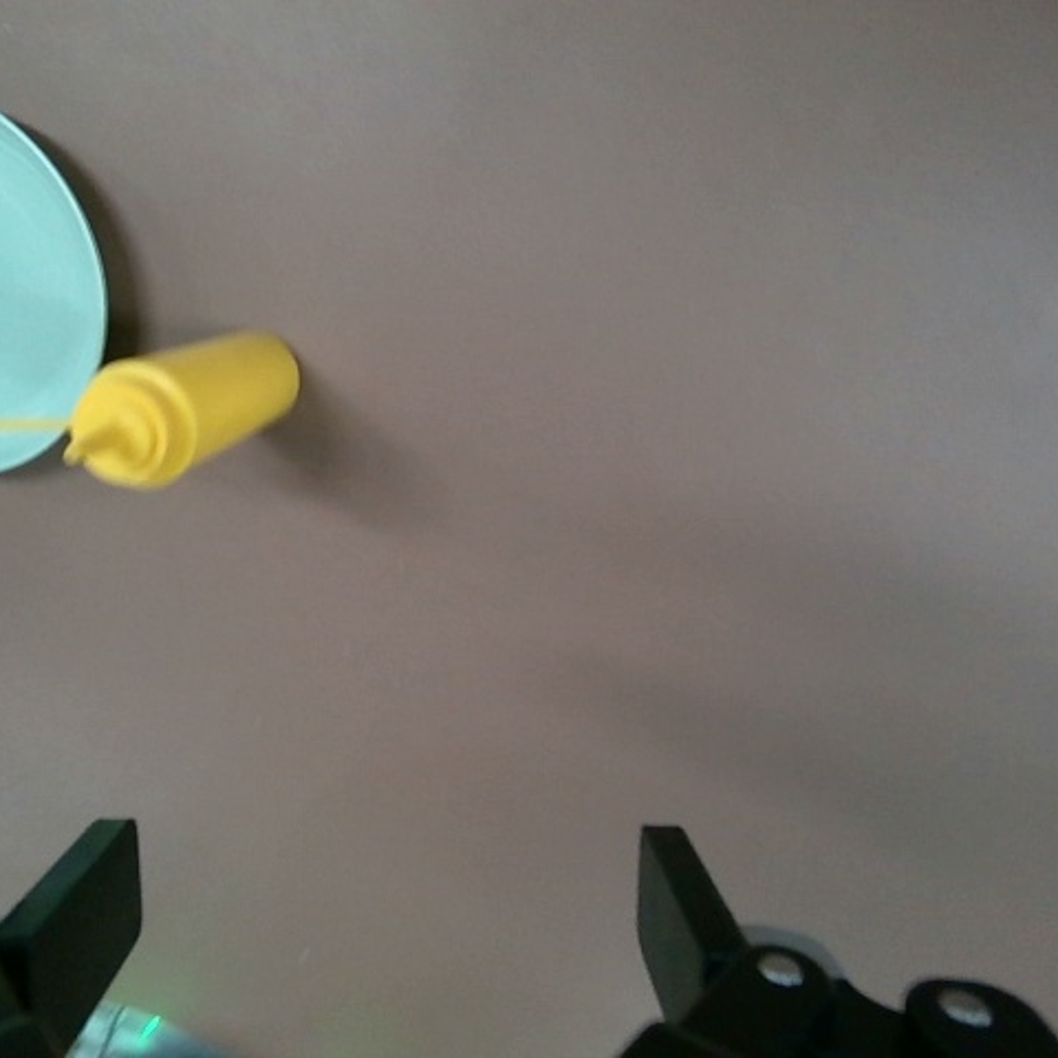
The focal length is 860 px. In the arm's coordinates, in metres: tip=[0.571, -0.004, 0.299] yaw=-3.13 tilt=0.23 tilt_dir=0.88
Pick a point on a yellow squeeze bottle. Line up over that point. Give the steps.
Yellow squeeze bottle: pixel (155, 413)
Spot straight below the gripper: (513, 481)
Offset right in the image ≈ -0.121 m
Offset up in the image ≈ 0.056 m
Image right, in the arm's axes = (cos(yaw), sin(yaw)) = (cos(-3.13), sin(-3.13)) = (-1.000, -0.012)
Image up, in the arm's axes = (-sin(yaw), cos(yaw)) = (0.012, -1.000)
Move = offset right × image right + offset up × image up = -0.121 × (-1.000, -0.012) + 0.056 × (0.012, -1.000) = (0.122, -0.055) m
Goal = tip + move = (0.571, -0.004) + (0.122, -0.055) = (0.693, -0.059) m
Distance to move = √(0.122² + (-0.055)²) = 0.134 m
Already lined up (within 0.02 m)? 0.134 ≥ 0.02, so no
